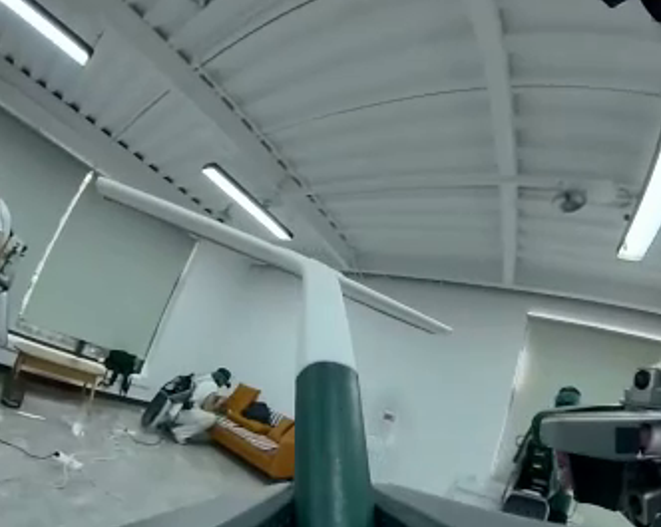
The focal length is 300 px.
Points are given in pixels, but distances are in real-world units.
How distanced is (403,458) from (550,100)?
8.233 feet

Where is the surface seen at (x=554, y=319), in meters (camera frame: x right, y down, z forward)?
(1.882, 0.383, 2.154)

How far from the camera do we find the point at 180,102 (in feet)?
6.30

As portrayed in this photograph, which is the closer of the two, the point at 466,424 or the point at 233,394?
the point at 466,424

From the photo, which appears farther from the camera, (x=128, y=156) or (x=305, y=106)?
(x=128, y=156)

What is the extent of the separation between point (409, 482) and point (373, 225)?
7.110 ft

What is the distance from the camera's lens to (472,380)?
2166 mm

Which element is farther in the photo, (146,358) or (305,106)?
(146,358)

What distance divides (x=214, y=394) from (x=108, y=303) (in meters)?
1.51

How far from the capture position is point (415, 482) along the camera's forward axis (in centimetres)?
189.4

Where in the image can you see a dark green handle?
(327, 484)

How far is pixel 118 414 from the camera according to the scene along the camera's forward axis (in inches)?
86.15

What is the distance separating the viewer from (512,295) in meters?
2.40

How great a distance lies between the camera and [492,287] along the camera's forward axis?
8.248 ft

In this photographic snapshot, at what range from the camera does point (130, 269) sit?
9.561 ft

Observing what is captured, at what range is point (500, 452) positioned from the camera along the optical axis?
179.7cm

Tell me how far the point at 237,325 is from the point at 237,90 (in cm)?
269.2

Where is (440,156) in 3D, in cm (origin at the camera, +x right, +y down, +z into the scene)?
(62.4, -63.6, 169.8)
